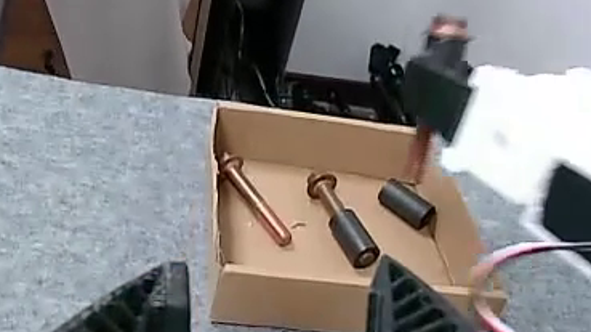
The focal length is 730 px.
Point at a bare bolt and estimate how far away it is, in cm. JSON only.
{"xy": [253, 199], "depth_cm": 43.7}
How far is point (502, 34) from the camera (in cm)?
150.5
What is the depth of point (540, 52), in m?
1.365
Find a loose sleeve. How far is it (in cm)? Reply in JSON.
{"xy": [407, 206], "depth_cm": 43.9}
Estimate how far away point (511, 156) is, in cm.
26.5
